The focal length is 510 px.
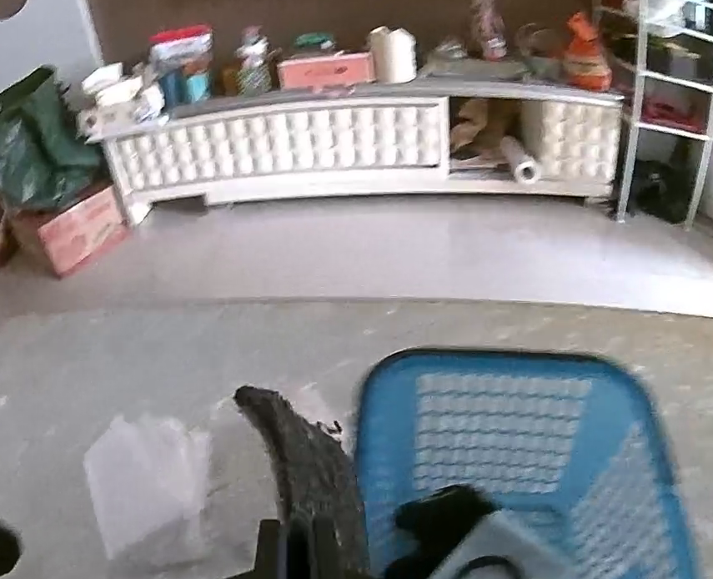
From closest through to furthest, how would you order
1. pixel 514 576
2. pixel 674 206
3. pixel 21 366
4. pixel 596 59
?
pixel 514 576 → pixel 21 366 → pixel 596 59 → pixel 674 206

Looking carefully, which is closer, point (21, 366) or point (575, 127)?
point (21, 366)

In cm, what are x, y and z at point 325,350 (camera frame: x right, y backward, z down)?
(-2.8, -46.6, 5.6)

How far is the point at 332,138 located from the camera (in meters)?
1.537

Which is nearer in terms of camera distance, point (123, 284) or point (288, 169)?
point (123, 284)

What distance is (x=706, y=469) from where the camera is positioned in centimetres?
32.6

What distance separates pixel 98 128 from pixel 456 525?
5.329 ft

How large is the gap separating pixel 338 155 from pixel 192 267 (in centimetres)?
56.3

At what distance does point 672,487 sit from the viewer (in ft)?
0.633

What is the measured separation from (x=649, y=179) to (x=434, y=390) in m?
1.613

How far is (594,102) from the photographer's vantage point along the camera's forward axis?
1381mm

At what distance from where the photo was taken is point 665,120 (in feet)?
4.441

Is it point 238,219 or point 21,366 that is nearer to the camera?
point 21,366

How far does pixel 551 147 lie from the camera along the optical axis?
59.42 inches

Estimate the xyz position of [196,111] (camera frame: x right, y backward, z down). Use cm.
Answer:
(-46.9, -146.7, -57.0)

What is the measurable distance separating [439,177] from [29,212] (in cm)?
135.8

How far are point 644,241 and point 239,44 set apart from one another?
1.452 m

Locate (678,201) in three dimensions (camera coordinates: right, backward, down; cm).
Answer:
(110.9, -150.5, -36.3)

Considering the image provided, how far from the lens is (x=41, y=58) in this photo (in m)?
1.634

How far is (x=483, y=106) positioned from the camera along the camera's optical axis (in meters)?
1.651

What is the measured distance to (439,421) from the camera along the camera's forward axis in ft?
1.029

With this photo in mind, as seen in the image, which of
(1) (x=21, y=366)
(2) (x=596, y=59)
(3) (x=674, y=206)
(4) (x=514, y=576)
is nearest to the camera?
(4) (x=514, y=576)

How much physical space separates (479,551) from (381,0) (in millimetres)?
1705
